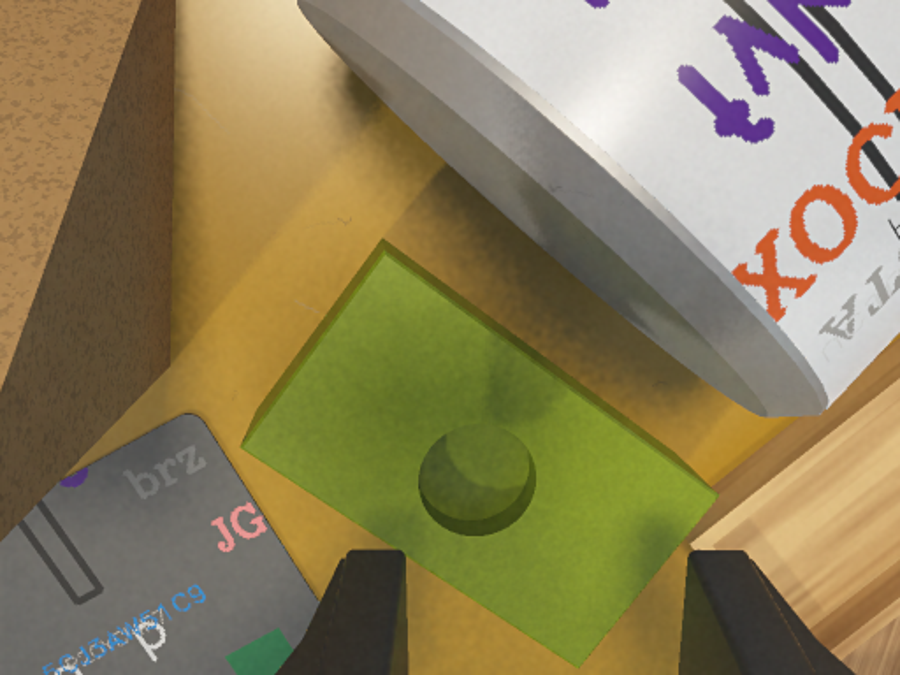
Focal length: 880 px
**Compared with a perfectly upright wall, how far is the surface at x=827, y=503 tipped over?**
90°

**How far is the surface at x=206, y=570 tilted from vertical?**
90°

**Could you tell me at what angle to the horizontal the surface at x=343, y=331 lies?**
1°

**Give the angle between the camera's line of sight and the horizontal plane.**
77°

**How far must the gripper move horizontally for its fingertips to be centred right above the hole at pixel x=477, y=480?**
0.8 cm

